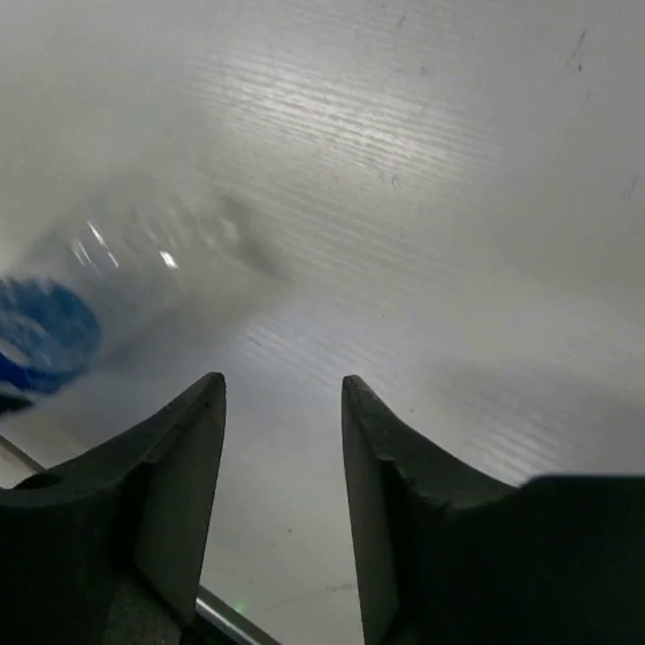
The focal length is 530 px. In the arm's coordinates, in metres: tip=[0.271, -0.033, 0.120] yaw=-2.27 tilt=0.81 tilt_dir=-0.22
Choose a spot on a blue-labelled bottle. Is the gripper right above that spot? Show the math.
Blue-labelled bottle: at (139, 249)
Spot straight below the gripper: (391, 324)
Offset right in the image ≈ -0.152 m
Offset up in the image ≈ 0.032 m
Image right, in the arm's axes = (cos(yaw), sin(yaw)) = (cos(-2.27), sin(-2.27)) = (-0.644, -0.765)
Image up, in the arm's axes = (-sin(yaw), cos(yaw)) = (0.765, -0.644)
Move = offset right · image right + offset up · image up = -0.152 · (-0.644, -0.765) + 0.032 · (0.765, -0.644) = (0.122, 0.096) m
Target = tip + move = (0.271, -0.033) + (0.122, 0.096) = (0.393, 0.063) m
Distance to move = √(0.122² + 0.096²) = 0.155 m
Lined up (within 0.02 m)? 0.155 ≥ 0.02, so no
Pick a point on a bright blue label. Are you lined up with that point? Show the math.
Bright blue label: at (28, 339)
Spot straight below the gripper: (391, 324)
Offset right in the image ≈ -0.152 m
Offset up in the image ≈ -0.007 m
Image right, in the arm's axes = (cos(yaw), sin(yaw)) = (cos(-2.27), sin(-2.27)) = (-0.644, -0.765)
Image up, in the arm's axes = (-sin(yaw), cos(yaw)) = (0.765, -0.644)
Move = offset right · image right + offset up · image up = -0.152 · (-0.644, -0.765) + (-0.007) · (0.765, -0.644) = (0.093, 0.121) m
Target = tip + move = (0.271, -0.033) + (0.093, 0.121) = (0.364, 0.088) m
Distance to move = √(0.093² + 0.121²) = 0.153 m
Lined up (within 0.02 m)? 0.153 ≥ 0.02, so no
